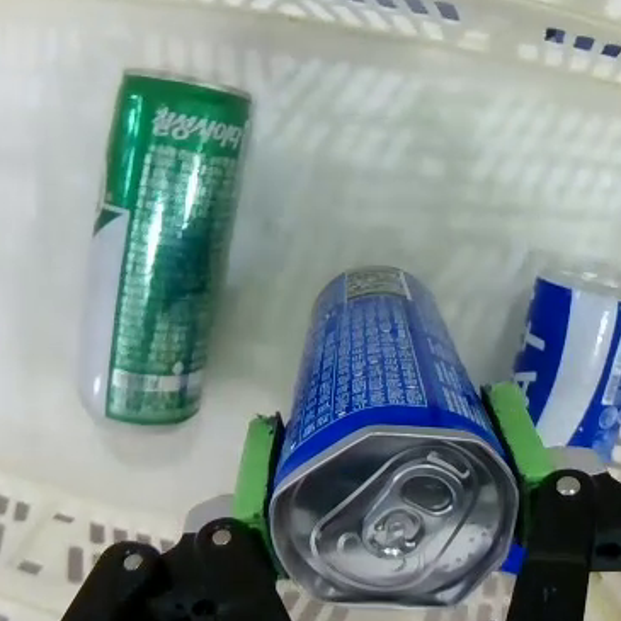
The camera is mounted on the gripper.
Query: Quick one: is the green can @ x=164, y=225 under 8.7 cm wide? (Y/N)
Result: Y
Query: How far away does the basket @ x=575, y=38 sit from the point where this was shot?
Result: 20.1 cm
